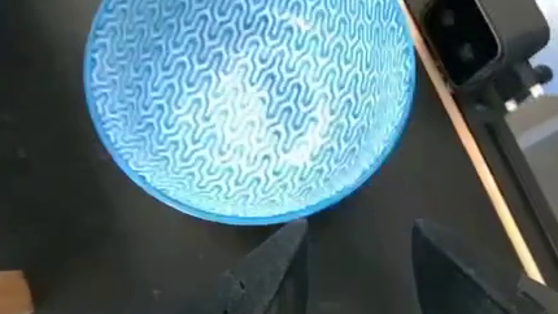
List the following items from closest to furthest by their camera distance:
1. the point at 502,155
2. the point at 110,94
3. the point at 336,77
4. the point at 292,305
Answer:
1. the point at 292,305
2. the point at 110,94
3. the point at 336,77
4. the point at 502,155

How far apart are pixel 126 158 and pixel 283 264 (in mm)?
89

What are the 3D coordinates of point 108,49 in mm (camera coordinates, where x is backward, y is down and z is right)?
(-154, -37, -59)

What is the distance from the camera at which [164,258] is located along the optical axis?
0.629 feet

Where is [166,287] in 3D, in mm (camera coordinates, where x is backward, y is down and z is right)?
(-189, 57, -49)

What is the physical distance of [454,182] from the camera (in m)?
0.20

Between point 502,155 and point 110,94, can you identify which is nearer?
point 110,94

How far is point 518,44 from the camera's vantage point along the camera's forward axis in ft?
0.52

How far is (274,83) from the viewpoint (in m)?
0.18

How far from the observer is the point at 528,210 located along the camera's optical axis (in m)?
0.19

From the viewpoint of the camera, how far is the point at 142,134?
158 mm

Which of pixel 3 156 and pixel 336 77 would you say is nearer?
pixel 336 77

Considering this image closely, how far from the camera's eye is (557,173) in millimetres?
916

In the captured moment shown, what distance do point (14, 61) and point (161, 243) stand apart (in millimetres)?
112

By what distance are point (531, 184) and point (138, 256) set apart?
0.19 meters

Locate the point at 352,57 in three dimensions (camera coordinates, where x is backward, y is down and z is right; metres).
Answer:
(-0.170, -0.041, 0.030)

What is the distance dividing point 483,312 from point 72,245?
0.18 metres

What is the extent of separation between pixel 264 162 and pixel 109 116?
5.8cm

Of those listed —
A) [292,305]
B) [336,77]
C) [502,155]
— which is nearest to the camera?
[292,305]

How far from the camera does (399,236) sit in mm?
190

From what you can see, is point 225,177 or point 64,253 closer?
point 225,177

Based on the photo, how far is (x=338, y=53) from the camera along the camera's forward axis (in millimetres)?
174

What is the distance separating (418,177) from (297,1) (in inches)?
3.81
